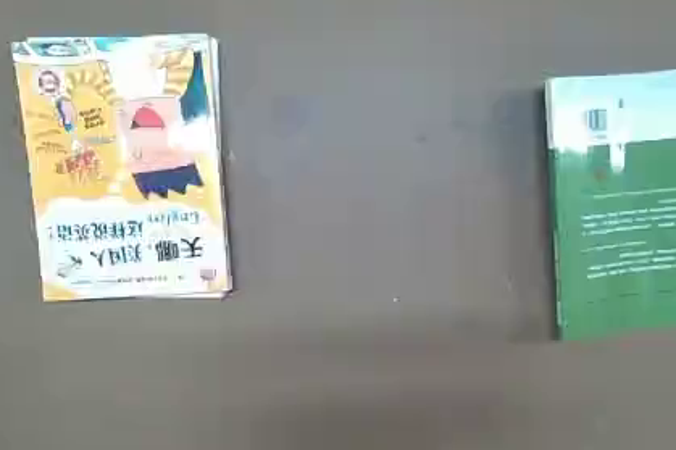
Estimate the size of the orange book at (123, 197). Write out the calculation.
Actual size ≈ 23.4 cm
Endpoints: (113, 37), (130, 298)
Size in pixels = √((130 - 113)² + (298 - 37)²) = 262 px
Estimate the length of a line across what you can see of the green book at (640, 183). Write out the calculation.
Actual size ≈ 23.6 cm
Endpoints: (635, 73), (648, 326)
Size in pixels = √((648 - 635)² + (326 - 73)²) = 253 px
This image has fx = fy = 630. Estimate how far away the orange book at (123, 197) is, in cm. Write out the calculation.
Distance from the camera = focal length × actual size / size in pixels = 630 × 23.4 / 262 = 56.3 cm
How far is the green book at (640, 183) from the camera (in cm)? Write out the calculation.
Distance from the camera = focal length × actual size / size in pixels = 630 × 23.6 / 253 = 58.8 cm
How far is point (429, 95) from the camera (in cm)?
58.4
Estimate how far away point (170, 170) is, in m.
0.570
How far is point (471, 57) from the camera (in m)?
0.579
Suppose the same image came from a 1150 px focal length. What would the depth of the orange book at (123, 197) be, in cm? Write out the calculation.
Distance from the camera = focal length × actual size / size in pixels = 1150 × 23.4 / 262 = 102.7 cm
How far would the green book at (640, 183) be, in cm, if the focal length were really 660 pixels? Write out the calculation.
Distance from the camera = focal length × actual size / size in pixels = 660 × 23.6 / 253 = 61.6 cm
